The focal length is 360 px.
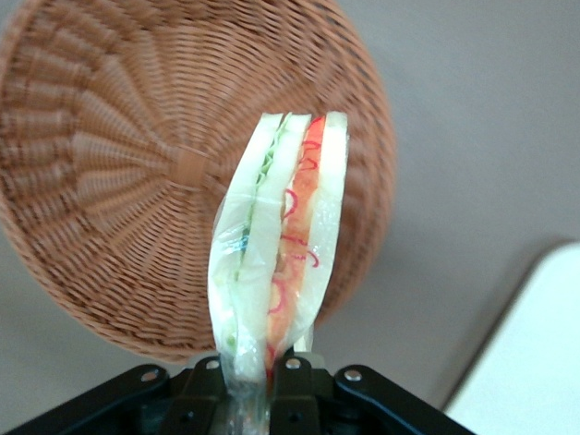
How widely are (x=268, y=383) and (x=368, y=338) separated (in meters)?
0.21

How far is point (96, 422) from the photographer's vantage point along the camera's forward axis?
0.09 metres

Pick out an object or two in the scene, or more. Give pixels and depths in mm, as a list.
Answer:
- reddish-brown woven basket (112,171): 295 mm
- sandwich (278,245): 139 mm
- tray (537,366): 295 mm

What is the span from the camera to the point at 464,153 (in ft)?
0.89

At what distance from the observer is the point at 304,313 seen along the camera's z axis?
13.0cm

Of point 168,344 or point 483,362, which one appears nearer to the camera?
point 168,344

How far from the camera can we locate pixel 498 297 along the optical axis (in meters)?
0.29

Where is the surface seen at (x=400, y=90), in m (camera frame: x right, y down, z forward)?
(0.082, -0.095, 0.268)

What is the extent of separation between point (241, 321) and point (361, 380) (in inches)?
1.76

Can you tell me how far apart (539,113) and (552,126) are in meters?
0.01

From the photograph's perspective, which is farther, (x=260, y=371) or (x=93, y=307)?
(x=93, y=307)

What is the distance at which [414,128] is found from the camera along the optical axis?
0.27 metres

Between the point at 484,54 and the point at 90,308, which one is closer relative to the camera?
the point at 484,54

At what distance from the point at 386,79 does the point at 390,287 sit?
165 mm

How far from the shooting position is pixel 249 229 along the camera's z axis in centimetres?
14.2

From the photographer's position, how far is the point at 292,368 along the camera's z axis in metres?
0.11

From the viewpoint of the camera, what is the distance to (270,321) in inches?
4.95

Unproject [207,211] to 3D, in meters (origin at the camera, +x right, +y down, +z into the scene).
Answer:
(-0.067, -0.004, 0.291)
